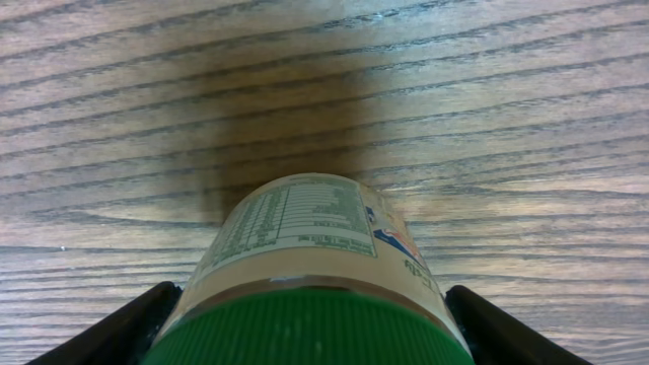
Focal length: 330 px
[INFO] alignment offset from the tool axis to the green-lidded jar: Left by 0.1cm, up by 2.9cm
